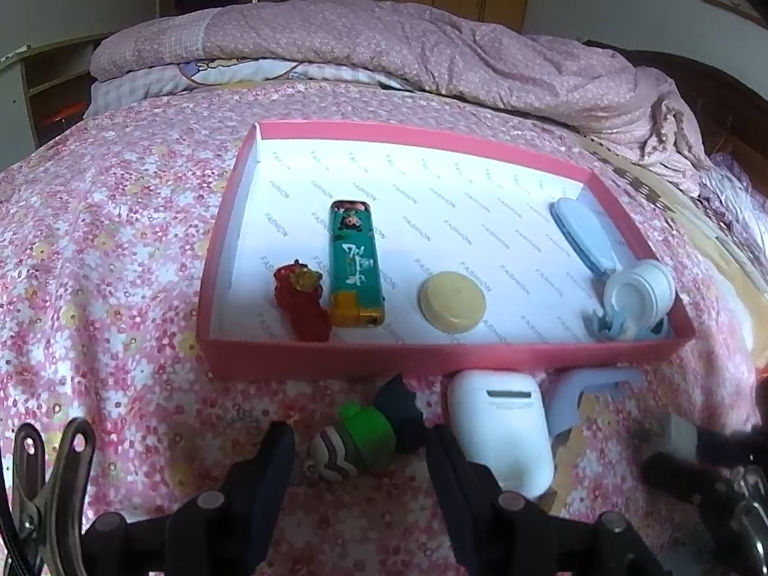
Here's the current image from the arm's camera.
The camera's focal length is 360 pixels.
Planning a pinch grasp: is the yellow disc @ (452, 302) narrower than the 0.74 inches finger gap? Yes or no?
Answer:
No.
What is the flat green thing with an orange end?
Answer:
It is a lighter.
Judging by the image, how wide do you think the green lighter @ (354, 260) is? Answer in a sentence.
Answer:
To fit around the green lighter @ (354, 260), the fingers should spread 0.9 inches.
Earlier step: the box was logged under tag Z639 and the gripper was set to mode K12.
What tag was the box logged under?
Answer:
The box was logged under tag Z639.
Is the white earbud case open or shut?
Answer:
The white earbud case is shut.
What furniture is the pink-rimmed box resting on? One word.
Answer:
Bed
